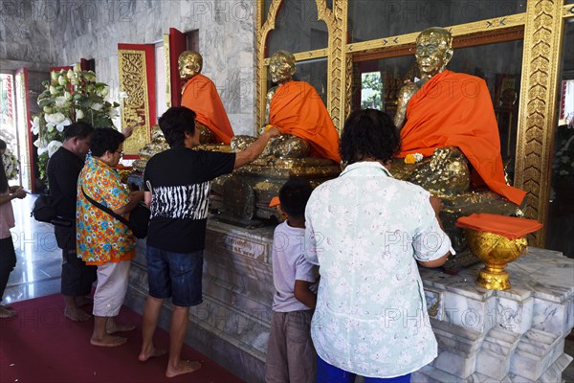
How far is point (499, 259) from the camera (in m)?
1.767
